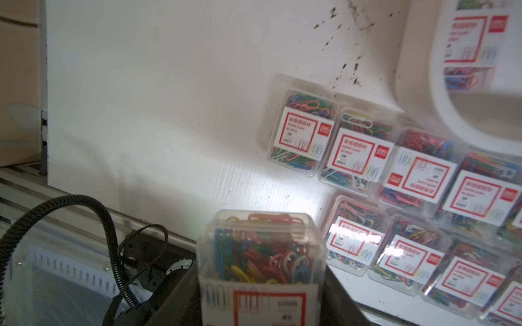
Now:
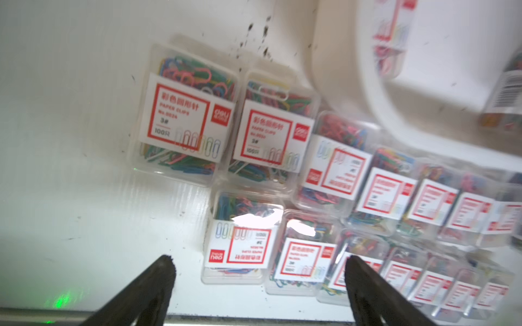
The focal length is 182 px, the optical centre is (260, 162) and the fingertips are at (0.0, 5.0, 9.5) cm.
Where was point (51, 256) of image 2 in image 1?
[213, 213]
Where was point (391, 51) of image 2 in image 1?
[478, 68]
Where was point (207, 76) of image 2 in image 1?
[316, 104]
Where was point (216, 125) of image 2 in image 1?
[321, 136]
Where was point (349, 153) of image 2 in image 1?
[431, 161]
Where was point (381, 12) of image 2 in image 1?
[464, 41]
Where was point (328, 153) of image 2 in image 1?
[409, 161]
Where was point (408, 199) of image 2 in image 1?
[512, 206]
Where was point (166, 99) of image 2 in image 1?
[291, 121]
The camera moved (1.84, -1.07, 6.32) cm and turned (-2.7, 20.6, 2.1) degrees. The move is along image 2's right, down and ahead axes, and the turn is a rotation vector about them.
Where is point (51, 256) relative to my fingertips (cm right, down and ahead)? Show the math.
In image 1: (213, 213)
Lens distortion: small
With the camera's turn undone = (213, 213) rotated by (2.7, -20.6, -2.1) degrees = (136, 215)
Shift in x = 136 - 51 = 85 px
Pixels from centre = 136 - 260 = -124 px
Depth = (focal length · move right - pixels from centre · move ahead) / shift = (182 · 1.84 - (-124) · 6.32) / 85 = (334.88 - (-783.68)) / 85 = 1118.56 / 85 = 13.2 cm
Right of the camera ≈ -15.2 cm
Down from the camera ≈ 6.4 cm
From the fingertips = (right, down, depth) - fingertips = (-15.2, 6.4, 13.2) - (0.0, 5.0, 9.5) = (-15.2, 1.4, 3.7) cm
If I closed now, would that point be between the fingertips? no
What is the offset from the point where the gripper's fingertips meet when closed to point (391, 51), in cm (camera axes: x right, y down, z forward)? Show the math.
In image 1: (478, 68)
Lens distortion: small
With the camera's turn undone = (478, 68) rotated by (2.7, -20.6, -2.1) degrees = (363, 79)
Shift in x = 363 - 391 = -28 px
Pixels from centre = 363 - 260 = 103 px
Depth = (focal length · move right - pixels from centre · move ahead) / shift = (182 · 1.84 - 103 · 6.32) / (-28) = (334.88 - 650.96) / (-28) = -316.08 / (-28) = 11.3 cm
Right of the camera ≈ 8.1 cm
Down from the camera ≈ -6.5 cm
From the fingertips = (right, down, depth) - fingertips = (8.1, -6.5, 11.3) - (0.0, 5.0, 9.5) = (8.1, -11.5, 1.8) cm
If I closed now, would that point be between the fingertips? no
